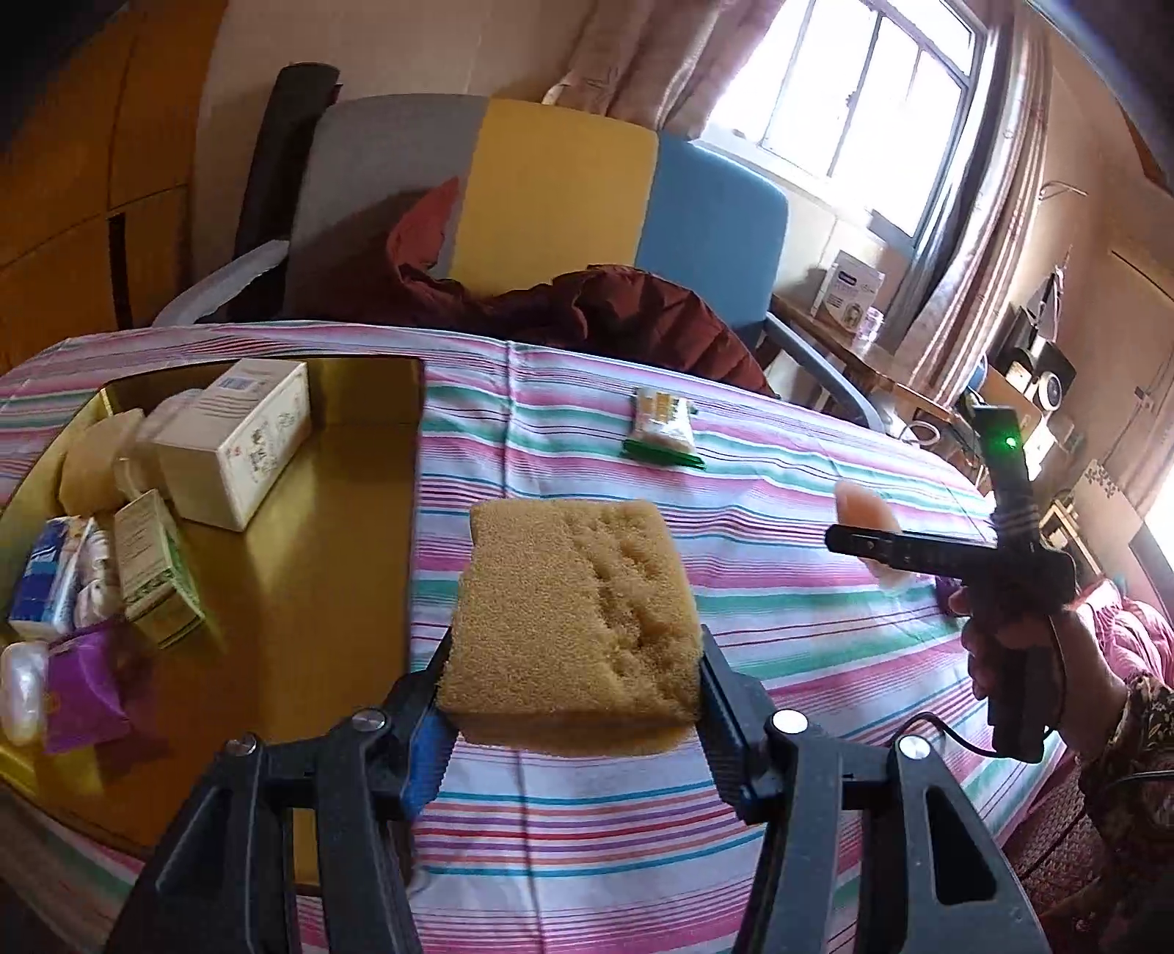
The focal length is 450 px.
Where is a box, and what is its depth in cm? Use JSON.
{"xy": [850, 289], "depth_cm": 102.2}
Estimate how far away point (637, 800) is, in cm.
15.4
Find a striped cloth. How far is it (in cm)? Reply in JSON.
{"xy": [536, 853], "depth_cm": 13.0}
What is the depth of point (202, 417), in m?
0.167
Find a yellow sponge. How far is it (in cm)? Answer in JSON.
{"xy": [577, 627], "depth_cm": 9.8}
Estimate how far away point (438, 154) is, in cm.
67.0
